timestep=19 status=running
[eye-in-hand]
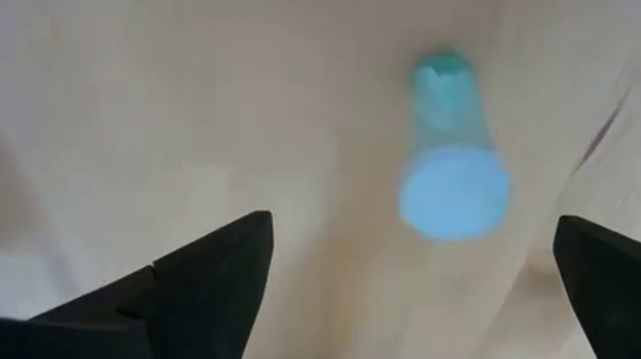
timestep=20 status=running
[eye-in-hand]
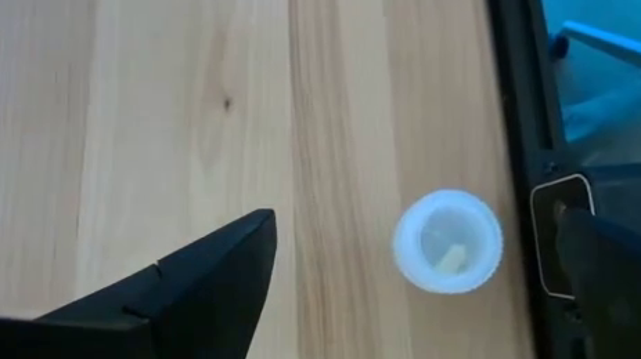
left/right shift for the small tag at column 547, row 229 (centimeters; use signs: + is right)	+6
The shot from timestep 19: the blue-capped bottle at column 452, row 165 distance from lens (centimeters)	10
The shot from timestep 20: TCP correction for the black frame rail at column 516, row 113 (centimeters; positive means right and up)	(+6, +0)
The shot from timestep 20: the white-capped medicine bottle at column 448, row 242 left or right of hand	right
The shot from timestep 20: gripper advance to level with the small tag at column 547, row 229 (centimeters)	6
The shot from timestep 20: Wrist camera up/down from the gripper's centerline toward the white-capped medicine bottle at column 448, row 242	down
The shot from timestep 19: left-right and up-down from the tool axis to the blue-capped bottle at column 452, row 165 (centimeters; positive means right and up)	(+1, +2)
